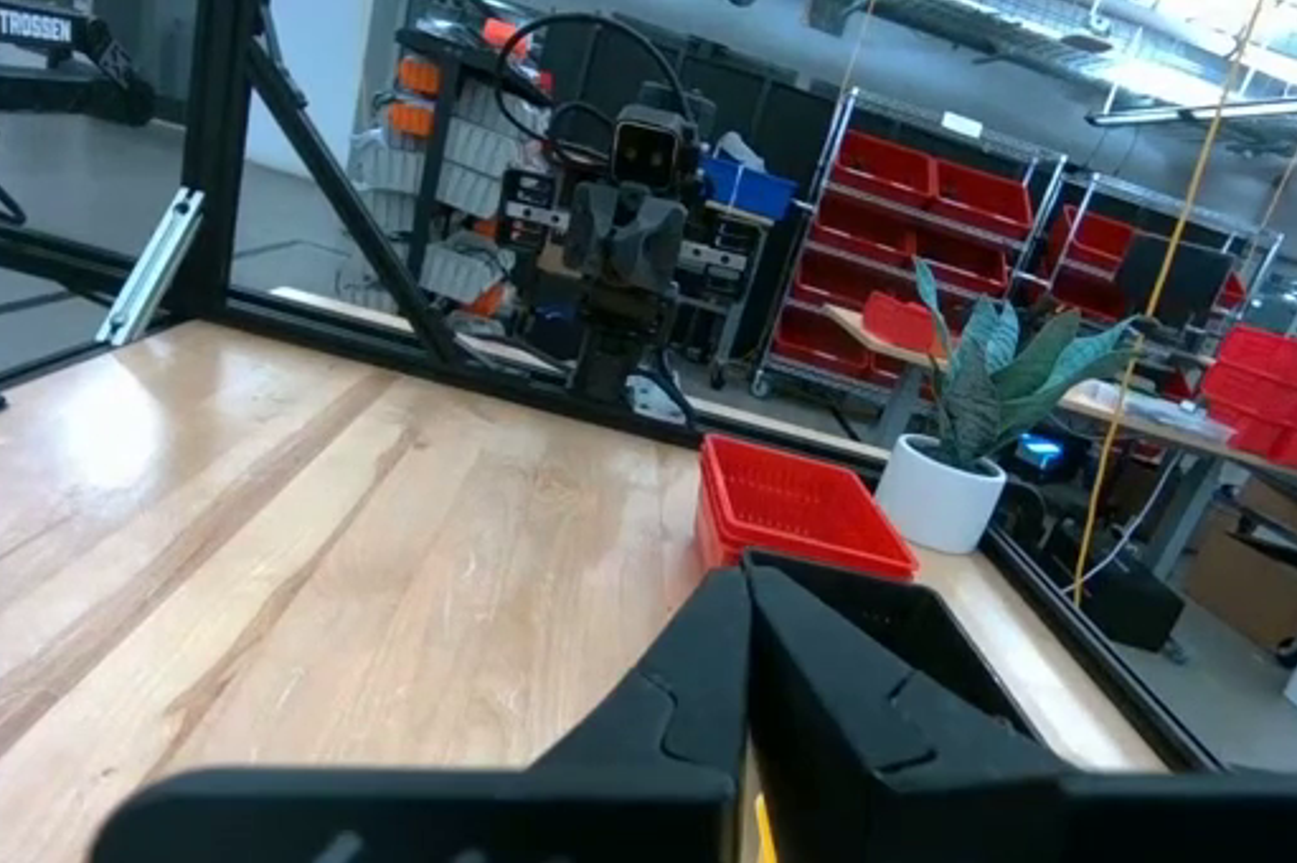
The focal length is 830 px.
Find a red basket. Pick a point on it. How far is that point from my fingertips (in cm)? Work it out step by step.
Where the fingertips would meet: at (738, 600), depth ≈ 10.9 cm
Red basket: at (879, 166), depth ≈ 382.2 cm
Forward = object depth - fingertip depth = 382.2 - 10.9 = 371.3 cm
Right of the fingertips ≈ 101.8 cm
Down from the fingertips ≈ -139.2 cm
Straight-line distance = sqrt(forward^2 + right^2 + down^2) = sqrt(371.3^2 + 101.8^2 + (-139.2)^2) = 409.4 cm
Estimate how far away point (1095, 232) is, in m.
3.860
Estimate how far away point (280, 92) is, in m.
0.646
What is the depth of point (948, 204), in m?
3.769
